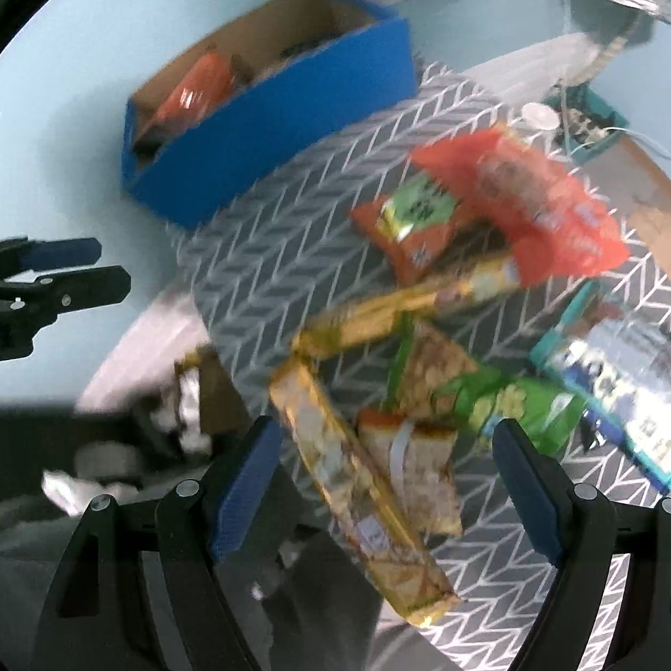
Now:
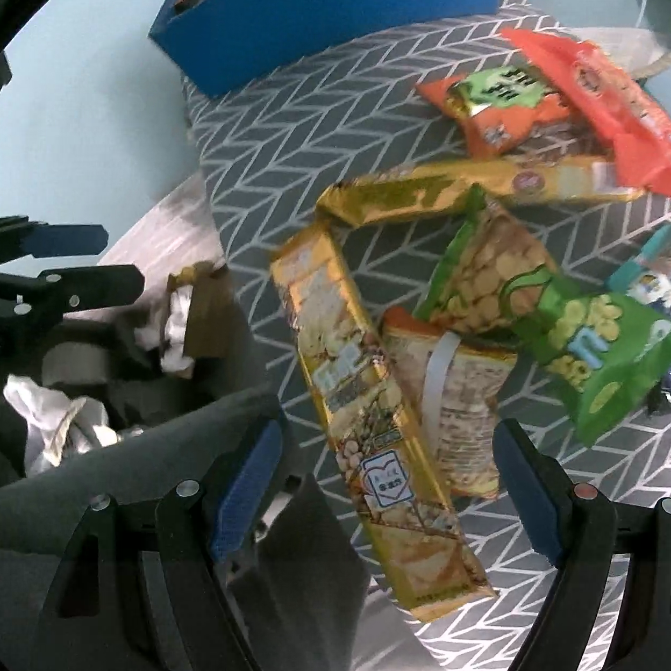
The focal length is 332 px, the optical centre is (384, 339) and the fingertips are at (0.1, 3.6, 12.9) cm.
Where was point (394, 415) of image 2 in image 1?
[370, 491]
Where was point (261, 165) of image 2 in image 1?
[243, 297]
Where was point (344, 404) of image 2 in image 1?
[336, 487]
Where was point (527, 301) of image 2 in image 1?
[447, 405]
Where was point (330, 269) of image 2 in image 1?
[311, 394]
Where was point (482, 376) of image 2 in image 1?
[430, 454]
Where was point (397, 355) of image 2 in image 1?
[369, 447]
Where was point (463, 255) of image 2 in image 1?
[404, 368]
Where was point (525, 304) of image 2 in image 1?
[446, 408]
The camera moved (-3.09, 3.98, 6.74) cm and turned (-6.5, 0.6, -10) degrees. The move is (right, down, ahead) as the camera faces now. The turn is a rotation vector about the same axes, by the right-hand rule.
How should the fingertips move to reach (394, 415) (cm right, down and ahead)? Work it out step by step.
In image 1: (370, 491)
Lens distortion: too large to triangulate
Depth ≈ 14.5 cm
Right of the camera = (x − centre x) × depth ÷ focal length = (394 − 384) × 14.5 ÷ 332 = 0.4 cm
Down from the camera = (y − centre y) × depth ÷ focal length = (415 − 339) × 14.5 ÷ 332 = 3.3 cm
Offset = (right, down, depth) − fingertips = (0.4, 3.3, 14.5) − (0.1, 3.6, 12.9) = (0.3, -0.3, 1.6) cm
Between the fingers? no
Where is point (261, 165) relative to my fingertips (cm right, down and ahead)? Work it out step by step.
In image 1: (243, 297)
Lens distortion: too large to triangulate
Depth ≈ 21.7 cm
Right of the camera ≈ -9.4 cm
Down from the camera ≈ -13.4 cm
Offset = (right, down, depth) − fingertips = (-9.4, -13.4, 21.7) − (0.1, 3.6, 12.9) = (-9.5, -17.0, 8.8) cm
Between the fingers? no
